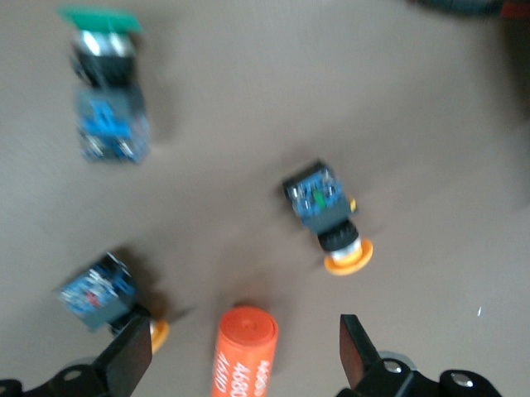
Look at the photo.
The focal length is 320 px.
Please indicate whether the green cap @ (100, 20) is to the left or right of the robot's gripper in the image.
left

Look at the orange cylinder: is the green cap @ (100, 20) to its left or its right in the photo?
left

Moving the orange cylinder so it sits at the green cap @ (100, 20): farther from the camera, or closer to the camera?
closer

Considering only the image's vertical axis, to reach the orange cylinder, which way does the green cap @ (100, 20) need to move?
down

